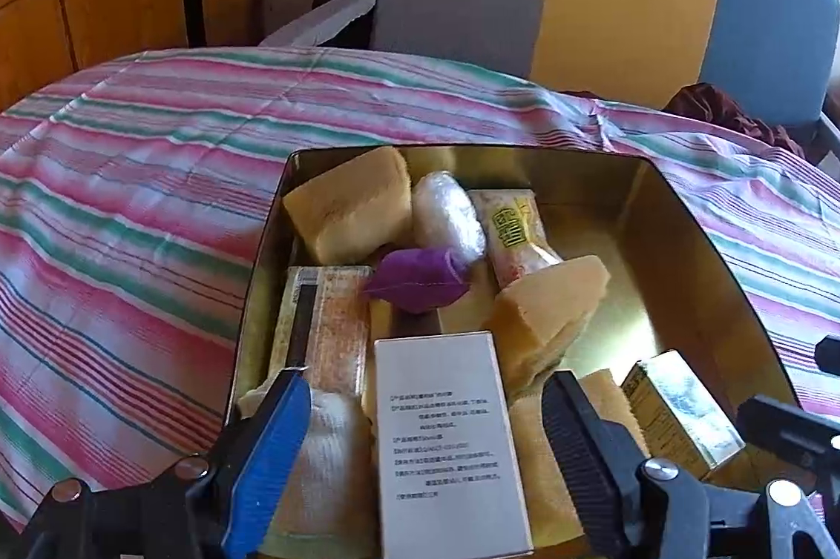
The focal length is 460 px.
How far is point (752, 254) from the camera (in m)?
0.342
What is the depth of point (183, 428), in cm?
20.5
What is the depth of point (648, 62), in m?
0.848
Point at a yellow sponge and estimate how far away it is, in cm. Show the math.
Location: (354, 208)
Edge pixels: (302, 237), (409, 183)
Size in pixels = sqrt((409 - 302)**2 + (237 - 183)**2) = 120 px
True size ~ 7.4 cm
Depth = focal length * true size / size in pixels = 460 * 7.4 / 120 = 28.4 cm
